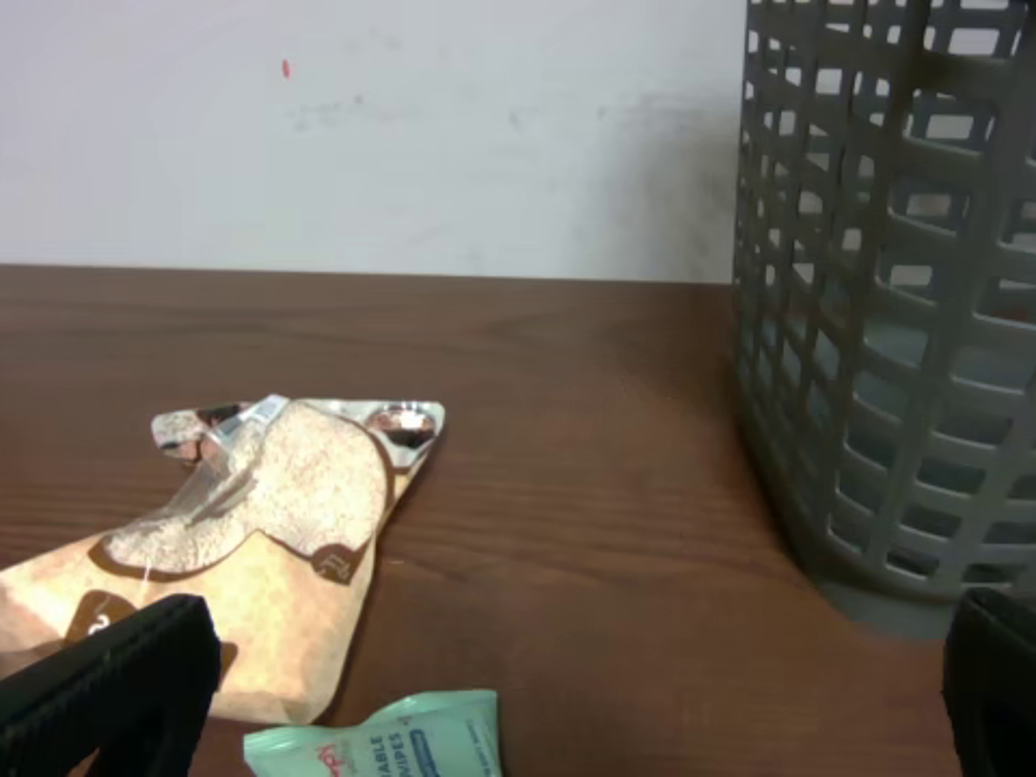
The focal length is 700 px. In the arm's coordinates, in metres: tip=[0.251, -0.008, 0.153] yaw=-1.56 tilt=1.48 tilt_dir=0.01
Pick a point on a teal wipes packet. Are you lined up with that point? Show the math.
Teal wipes packet: at (428, 737)
Going straight down, the gripper lands: below the picture
Offset right in the picture ≈ -0.033 m
Offset up in the picture ≈ 0.071 m
Picture right, in the arm's axes = (cos(yaw), sin(yaw)) = (cos(-1.56), sin(-1.56)) = (0.011, -1.000)
Picture up, in the arm's axes = (-sin(yaw), cos(yaw)) = (1.000, 0.011)
Move = offset right · picture right + offset up · picture up = -0.033 · (0.011, -1.000) + 0.071 · (1.000, 0.011) = (0.071, 0.034) m
New position = tip + move = (0.251, -0.008) + (0.071, 0.034) = (0.322, 0.026) m
Distance to move = √(0.071² + 0.034²) = 0.079 m
Lined up (within 0.02 m)? 0.079 ≥ 0.02, so no
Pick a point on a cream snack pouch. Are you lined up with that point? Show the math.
Cream snack pouch: at (255, 542)
Going straight down, the gripper lands: below the picture
Offset right in the picture ≈ -0.124 m
Offset up in the picture ≈ 0.165 m
Picture right, in the arm's axes = (cos(yaw), sin(yaw)) = (cos(-1.56), sin(-1.56)) = (0.011, -1.000)
Picture up, in the arm's axes = (-sin(yaw), cos(yaw)) = (1.000, 0.011)
Move = offset right · picture right + offset up · picture up = -0.124 · (0.011, -1.000) + 0.165 · (1.000, 0.011) = (0.164, 0.126) m
New position = tip + move = (0.251, -0.008) + (0.164, 0.126) = (0.415, 0.118) m
Distance to move = √(0.164² + 0.126²) = 0.207 m
Lined up (within 0.02 m)? 0.207 ≥ 0.02, so no
